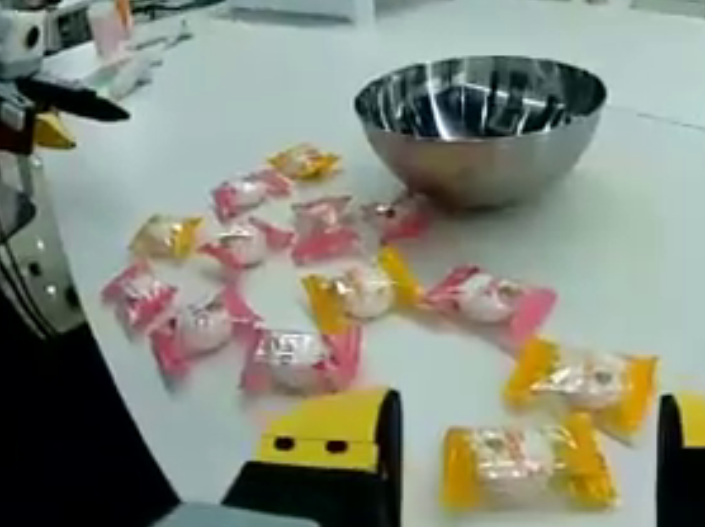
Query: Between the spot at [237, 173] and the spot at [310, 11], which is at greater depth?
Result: The spot at [310, 11].
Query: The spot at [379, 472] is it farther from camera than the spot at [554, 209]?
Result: No.
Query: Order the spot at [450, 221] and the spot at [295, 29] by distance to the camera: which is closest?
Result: The spot at [450, 221].
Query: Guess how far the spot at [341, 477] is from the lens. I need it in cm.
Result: 7.8 cm.
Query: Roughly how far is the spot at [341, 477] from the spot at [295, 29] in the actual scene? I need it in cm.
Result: 125.8 cm.
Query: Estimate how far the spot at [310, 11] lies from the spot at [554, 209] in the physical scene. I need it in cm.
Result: 105.3 cm.
